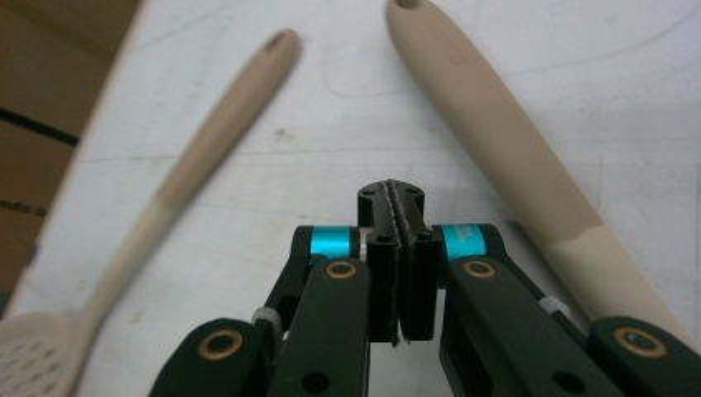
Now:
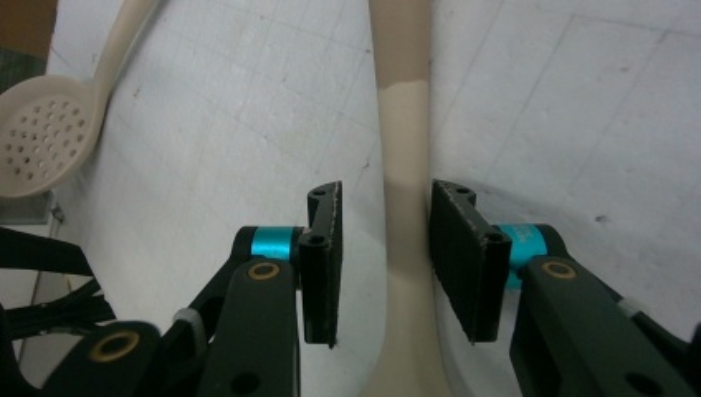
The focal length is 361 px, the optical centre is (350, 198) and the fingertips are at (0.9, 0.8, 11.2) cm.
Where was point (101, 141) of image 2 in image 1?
[79, 387]
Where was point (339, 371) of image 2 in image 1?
out of view
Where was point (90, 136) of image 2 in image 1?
[67, 381]
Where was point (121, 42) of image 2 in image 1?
[126, 263]
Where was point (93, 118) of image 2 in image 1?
[74, 356]
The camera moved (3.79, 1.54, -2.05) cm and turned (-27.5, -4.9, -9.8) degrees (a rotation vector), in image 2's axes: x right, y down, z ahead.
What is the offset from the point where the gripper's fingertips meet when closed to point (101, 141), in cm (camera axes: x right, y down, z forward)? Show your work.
Same point in image 1: (79, 387)
Lens distortion: small
Corrected for the turn = (79, 387) rotated by (27.5, 4.9, 9.8) degrees = (135, 157)
Shift in x = 135 - 101 = 34 px
Pixels from centre = 135 - 350 = -215 px
Depth = (focal length * move right - pixels from centre * move ahead) / shift = (361 * 3.79 - (-215) * (-2.05)) / 34 = (1368.19 - 440.75) / 34 = 927.44 / 34 = 27.3 cm
Right of the camera: about -19.1 cm
Down from the camera: about -4.4 cm
Offset = (right, down, depth) - fingertips = (-19.1, -4.4, 27.3) - (0.9, 0.8, 11.2) = (-20.0, -5.2, 16.1) cm
Is that point where the fingertips would close? no
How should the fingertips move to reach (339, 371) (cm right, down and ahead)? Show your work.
Same point in image 1: out of view, so can't triangulate
Depth by eye: about 13.0 cm
Right of the camera = (x - centre x) * depth / focal length = (339 - 350) * 13.0 / 361 = -0.4 cm
Down from the camera = (y - centre y) * depth / focal length = (371 - 198) * 13.0 / 361 = 6.2 cm
Offset = (right, down, depth) - fingertips = (-0.4, 6.2, 13.0) - (0.9, 0.8, 11.2) = (-1.3, 5.4, 1.8) cm
Is that point where the fingertips would close? no
